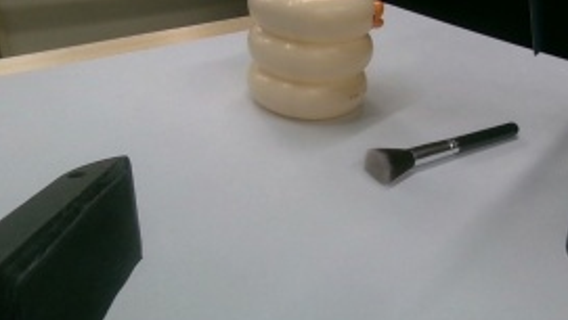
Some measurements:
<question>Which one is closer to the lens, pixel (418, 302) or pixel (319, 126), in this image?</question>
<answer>pixel (418, 302)</answer>
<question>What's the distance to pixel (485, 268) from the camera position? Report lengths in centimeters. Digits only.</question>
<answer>24.1</answer>
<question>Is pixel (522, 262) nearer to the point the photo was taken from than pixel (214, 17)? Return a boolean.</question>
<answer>True</answer>
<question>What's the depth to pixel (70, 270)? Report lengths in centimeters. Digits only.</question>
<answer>7.0</answer>
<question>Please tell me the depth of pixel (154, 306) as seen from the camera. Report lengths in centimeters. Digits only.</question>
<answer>21.3</answer>
